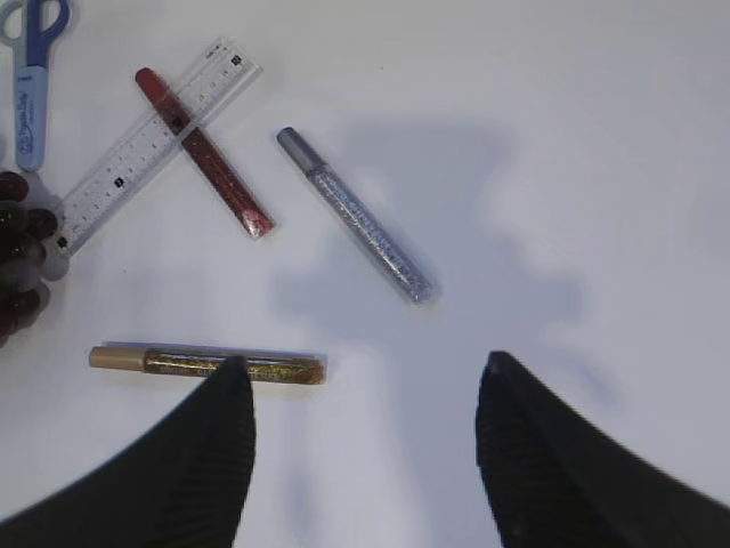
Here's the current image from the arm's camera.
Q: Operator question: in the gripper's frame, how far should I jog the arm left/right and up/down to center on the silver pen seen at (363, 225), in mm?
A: Aligning the claw with the silver pen seen at (363, 225) in the gripper's own frame takes 4 mm right and 41 mm down.
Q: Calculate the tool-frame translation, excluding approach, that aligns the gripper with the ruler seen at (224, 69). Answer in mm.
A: Aligning the claw with the ruler seen at (224, 69) in the tool frame takes 76 mm left and 35 mm up.
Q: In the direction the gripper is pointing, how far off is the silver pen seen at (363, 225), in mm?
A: 188 mm from the fingertips.
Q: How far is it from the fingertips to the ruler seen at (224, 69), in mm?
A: Something like 259 mm.
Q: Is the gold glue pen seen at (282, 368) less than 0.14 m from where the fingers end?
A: nope
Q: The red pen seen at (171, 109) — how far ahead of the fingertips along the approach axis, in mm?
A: 243 mm from the fingertips.
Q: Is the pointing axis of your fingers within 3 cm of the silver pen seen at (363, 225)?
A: nope
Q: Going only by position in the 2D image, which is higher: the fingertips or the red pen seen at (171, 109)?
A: The red pen seen at (171, 109) is higher in the 2D image.
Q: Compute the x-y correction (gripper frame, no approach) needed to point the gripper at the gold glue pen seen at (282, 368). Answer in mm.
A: It's 40 mm left and 106 mm down in the gripper's frame.
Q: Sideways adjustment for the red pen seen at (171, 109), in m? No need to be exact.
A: Looks like 0.11 m left.
